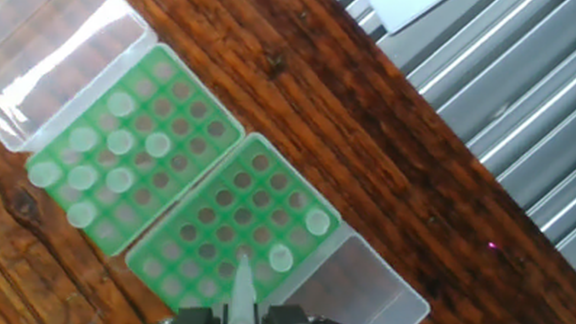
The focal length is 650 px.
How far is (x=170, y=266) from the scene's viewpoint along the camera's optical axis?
17.10 inches

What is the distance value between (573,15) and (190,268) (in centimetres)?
39.5

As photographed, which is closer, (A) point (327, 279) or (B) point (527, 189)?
(A) point (327, 279)

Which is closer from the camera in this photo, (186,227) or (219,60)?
(186,227)

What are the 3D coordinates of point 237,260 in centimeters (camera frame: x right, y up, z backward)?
(-3.4, -6.5, -43.5)

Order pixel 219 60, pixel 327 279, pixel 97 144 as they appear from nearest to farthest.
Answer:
1. pixel 97 144
2. pixel 327 279
3. pixel 219 60

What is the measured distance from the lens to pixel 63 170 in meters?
0.423

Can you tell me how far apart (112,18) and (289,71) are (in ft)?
0.522

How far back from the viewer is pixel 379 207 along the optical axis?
57.8 centimetres

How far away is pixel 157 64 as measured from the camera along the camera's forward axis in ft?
1.392

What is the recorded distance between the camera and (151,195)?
1.411 ft

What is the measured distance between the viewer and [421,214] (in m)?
0.580

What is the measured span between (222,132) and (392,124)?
7.71 inches

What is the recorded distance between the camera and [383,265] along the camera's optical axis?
465 millimetres

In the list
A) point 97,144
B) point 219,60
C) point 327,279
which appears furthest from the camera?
point 219,60

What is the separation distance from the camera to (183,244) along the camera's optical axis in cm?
43.4

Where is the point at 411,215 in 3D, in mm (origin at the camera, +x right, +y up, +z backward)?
(107, -46, -580)

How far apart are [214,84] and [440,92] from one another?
0.197 meters

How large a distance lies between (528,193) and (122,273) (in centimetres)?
36.1

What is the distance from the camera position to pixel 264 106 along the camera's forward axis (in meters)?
0.566

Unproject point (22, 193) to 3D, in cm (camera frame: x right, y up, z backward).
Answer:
(-23.0, -2.8, -55.9)

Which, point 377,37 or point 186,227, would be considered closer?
point 186,227

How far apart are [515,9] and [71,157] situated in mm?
392
